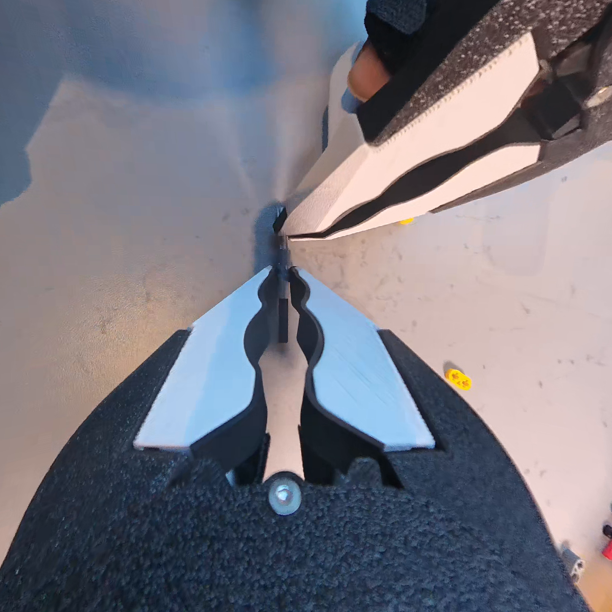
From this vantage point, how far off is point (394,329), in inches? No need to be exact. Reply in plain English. Along the camera's viewing axis, point (394,329) is 7 inches out.
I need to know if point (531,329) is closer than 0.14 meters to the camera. no
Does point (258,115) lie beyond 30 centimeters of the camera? no
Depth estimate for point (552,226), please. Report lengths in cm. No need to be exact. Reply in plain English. The estimated depth of point (552,226) from the camera is 20 centimeters.
